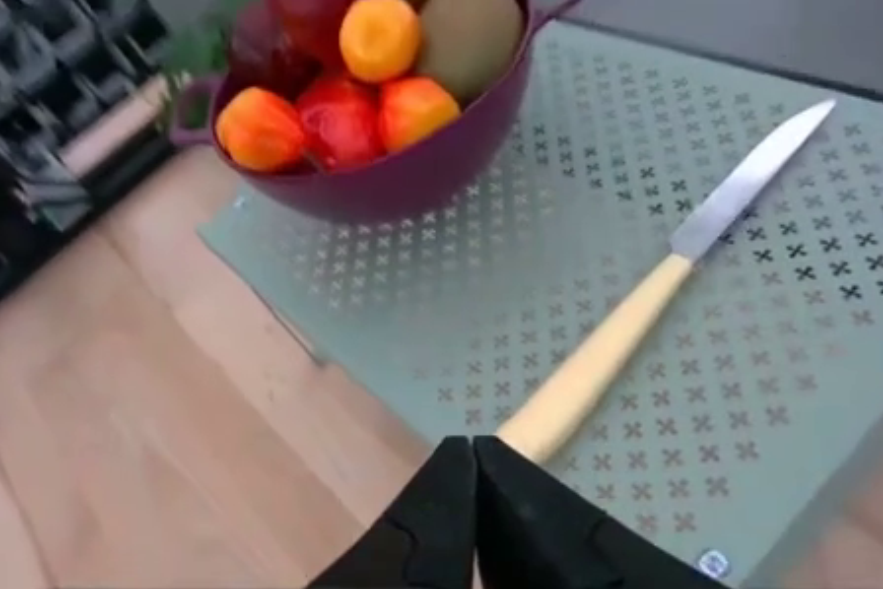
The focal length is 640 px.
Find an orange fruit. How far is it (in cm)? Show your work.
Pixel: (369, 26)
Edge pixels: (339, 38), (420, 38)
Apparent size = 420 - 339 = 81 px
Physical size: about 3.0 cm
Distance from the camera = focal length * physical size / apparent size = 640 * 3.0 / 81 = 23.7 cm
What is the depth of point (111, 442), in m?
0.513
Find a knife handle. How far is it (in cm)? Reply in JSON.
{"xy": [544, 424], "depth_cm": 22.2}
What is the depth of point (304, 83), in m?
0.282
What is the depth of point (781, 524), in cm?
19.3
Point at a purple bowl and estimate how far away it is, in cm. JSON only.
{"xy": [408, 182], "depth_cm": 25.1}
